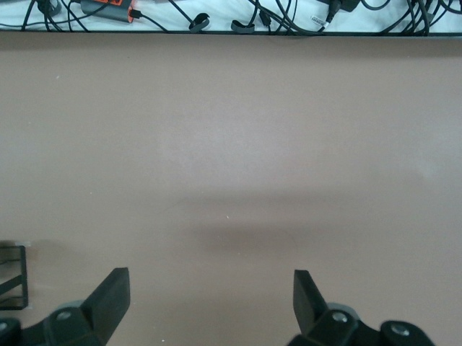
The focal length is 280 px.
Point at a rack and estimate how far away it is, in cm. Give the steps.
Pixel: (13, 277)
Edge pixels: (14, 242), (14, 310)
Span in the image = 310 − 242 = 68 px
Real span ≈ 14.1 cm
Distance = focal length × real span ÷ span in the image = 280 × 14.1 ÷ 68 = 58.1 cm
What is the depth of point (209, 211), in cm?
57.6
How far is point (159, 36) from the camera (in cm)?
56.4
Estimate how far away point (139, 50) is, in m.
0.565
